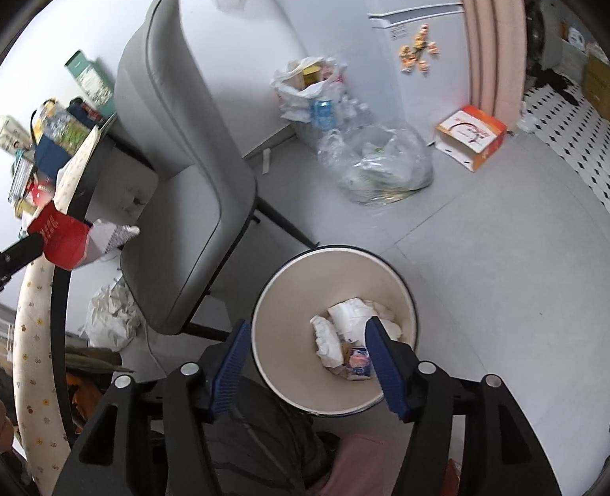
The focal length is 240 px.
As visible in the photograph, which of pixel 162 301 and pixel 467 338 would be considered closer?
pixel 162 301

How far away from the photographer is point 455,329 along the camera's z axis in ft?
1.852

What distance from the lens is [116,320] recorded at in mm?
1070

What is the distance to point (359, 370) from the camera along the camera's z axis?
46.1 cm

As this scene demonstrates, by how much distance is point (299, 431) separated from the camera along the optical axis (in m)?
0.267

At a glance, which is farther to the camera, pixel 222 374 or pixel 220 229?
pixel 220 229

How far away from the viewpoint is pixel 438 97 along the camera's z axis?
2.136 ft

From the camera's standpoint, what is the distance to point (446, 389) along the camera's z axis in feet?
0.192

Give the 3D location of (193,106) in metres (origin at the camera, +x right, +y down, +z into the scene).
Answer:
(-0.173, -0.223, 0.301)

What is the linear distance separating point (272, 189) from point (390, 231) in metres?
0.555

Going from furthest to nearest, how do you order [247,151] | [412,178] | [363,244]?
1. [247,151]
2. [363,244]
3. [412,178]

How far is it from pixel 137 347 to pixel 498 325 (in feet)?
5.438

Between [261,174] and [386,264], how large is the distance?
0.973m

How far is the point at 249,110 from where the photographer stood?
0.988m

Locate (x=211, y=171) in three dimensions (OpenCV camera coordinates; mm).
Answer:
(-161, -133, 385)

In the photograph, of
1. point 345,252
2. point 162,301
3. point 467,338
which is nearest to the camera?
point 345,252

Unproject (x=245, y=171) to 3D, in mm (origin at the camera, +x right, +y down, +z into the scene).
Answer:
(-127, -165, 492)

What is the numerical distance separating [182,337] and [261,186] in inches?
31.22

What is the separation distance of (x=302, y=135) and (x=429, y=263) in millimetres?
765

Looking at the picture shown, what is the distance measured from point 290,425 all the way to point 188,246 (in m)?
0.384

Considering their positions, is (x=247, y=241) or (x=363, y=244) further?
(x=247, y=241)

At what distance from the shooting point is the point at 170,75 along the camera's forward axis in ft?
0.801

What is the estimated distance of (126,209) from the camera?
3.267ft
